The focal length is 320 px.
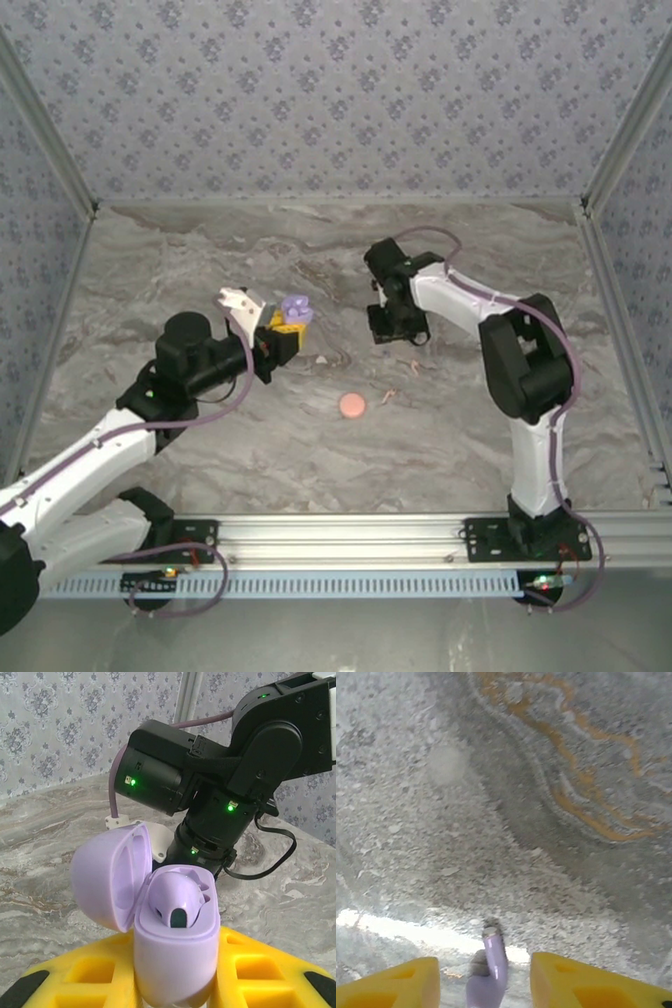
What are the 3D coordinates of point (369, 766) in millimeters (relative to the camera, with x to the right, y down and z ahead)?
(-42, -23, 100)

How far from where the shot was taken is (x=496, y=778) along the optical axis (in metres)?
0.100

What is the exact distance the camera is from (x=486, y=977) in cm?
11.6

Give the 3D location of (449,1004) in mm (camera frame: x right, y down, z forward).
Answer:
(-21, 64, 122)

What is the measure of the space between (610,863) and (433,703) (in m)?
0.074

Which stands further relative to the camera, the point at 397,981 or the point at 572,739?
the point at 572,739

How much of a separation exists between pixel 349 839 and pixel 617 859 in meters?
0.089

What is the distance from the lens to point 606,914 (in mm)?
111

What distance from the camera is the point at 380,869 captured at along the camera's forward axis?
0.356 feet

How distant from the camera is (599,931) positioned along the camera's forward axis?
113mm

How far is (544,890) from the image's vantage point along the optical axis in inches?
4.31

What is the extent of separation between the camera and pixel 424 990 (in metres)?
0.072

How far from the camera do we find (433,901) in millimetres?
111

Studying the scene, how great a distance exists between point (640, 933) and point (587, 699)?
7.8 centimetres

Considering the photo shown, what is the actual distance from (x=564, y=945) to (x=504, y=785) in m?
0.060

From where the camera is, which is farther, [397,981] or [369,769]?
[369,769]

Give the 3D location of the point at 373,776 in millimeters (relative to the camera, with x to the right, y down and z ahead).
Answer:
(-41, -20, 100)

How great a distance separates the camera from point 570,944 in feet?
0.376

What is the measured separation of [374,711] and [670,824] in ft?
0.318

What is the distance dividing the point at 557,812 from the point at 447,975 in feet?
0.237

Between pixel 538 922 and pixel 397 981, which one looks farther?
pixel 538 922
